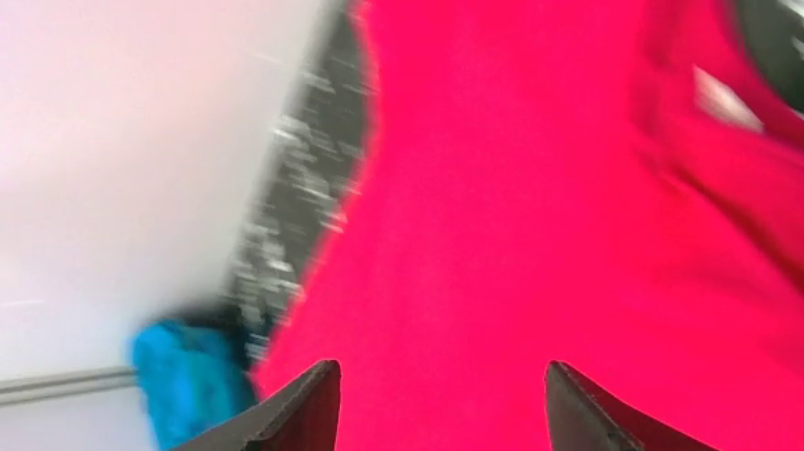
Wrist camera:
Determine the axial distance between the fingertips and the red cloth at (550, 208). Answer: 17.1cm.
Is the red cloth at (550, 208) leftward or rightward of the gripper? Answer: Right.
